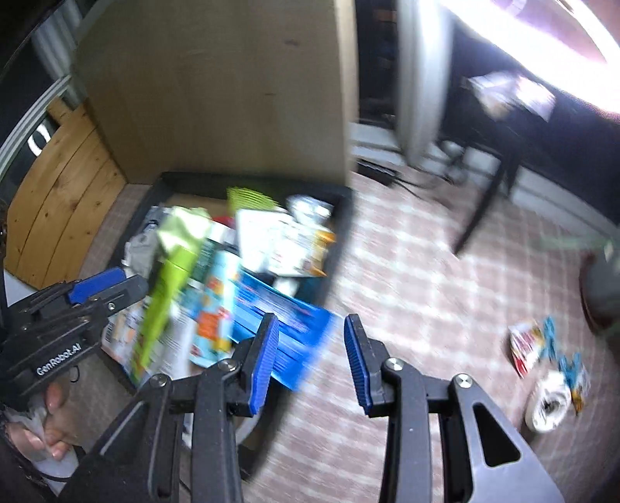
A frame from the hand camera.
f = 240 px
the spot at <441, 226> camera distance ... 11 inches
the spot at <131, 268>/the spot at <341, 129> closer to camera ... the spot at <341, 129>
camera-nearest of the spot at <229, 242> and the spot at <445, 233> ... the spot at <229, 242>
camera depth of the spot at <336, 340> ... 9 inches
the spot at <285, 215> camera depth ... 10 inches
direct distance the spot at <285, 215>–the spot at <445, 233> ... 8 inches
point-to-point distance the spot at <336, 340>–the spot at <131, 268> ... 11 inches
point-to-point distance the spot at <441, 226>–the spot at <341, 129> ... 7 inches
